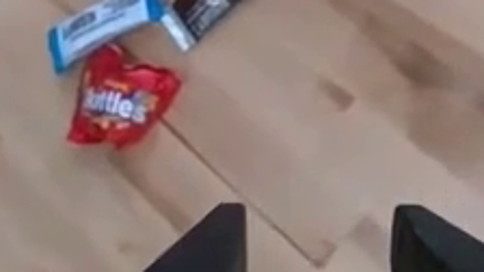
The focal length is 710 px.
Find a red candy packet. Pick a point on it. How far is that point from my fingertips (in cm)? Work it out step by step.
Where the fingertips would meet: pixel (339, 244), depth ≈ 10.9 cm
Red candy packet: pixel (128, 93), depth ≈ 42.7 cm
Forward = object depth - fingertip depth = 42.7 - 10.9 = 31.8 cm
Right of the fingertips ≈ -9.7 cm
Down from the fingertips ≈ -3.7 cm
Total distance = √(forward² + right² + down²) = √(31.8² + (-9.7)² + (-3.7)²) = 33.5 cm
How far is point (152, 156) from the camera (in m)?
0.444
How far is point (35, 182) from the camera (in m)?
0.481
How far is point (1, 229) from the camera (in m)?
0.490
